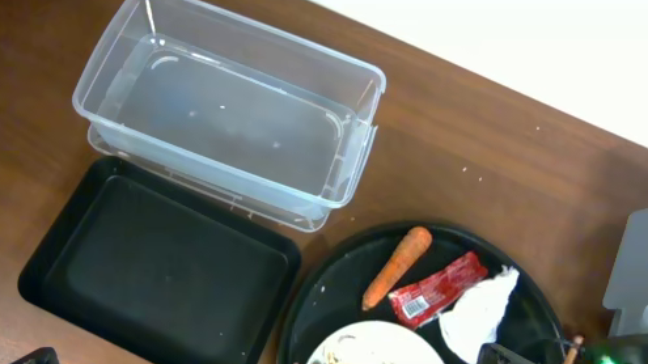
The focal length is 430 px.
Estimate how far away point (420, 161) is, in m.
0.59
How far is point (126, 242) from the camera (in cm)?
51.1
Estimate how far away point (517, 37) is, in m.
0.58
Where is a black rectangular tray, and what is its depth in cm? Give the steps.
Location: (160, 278)
Endpoints: (55, 219), (271, 326)
Apparent span = √((271 - 55)² + (326 - 219)²) = 241 px
Actual span ≈ 28.0 cm
Distance = focal length × actual span / apparent span = 430 × 28.0 / 241 = 50.0 cm
